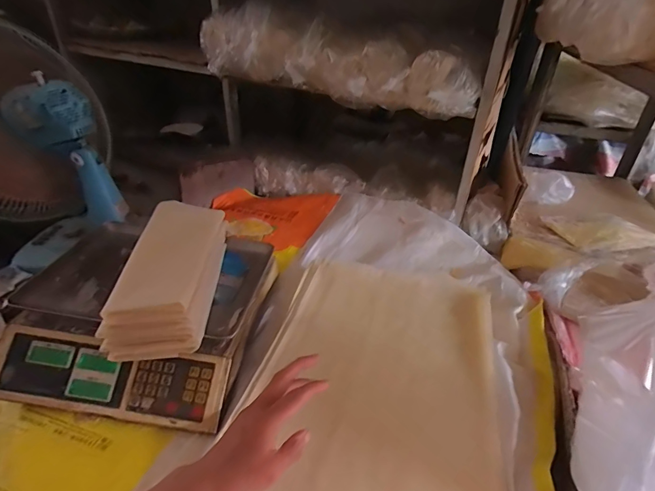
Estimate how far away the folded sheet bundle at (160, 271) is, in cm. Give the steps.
Opposite edges: (182, 203), (140, 361)
Actual size: about 24.6 cm
Apparent size = sqrt((182 - 140)^2 + (361 - 203)^2) = 163 px
Focal length: about 370 px
Depth = focal length * actual size / apparent size = 370 * 24.6 / 163 = 55.8 cm
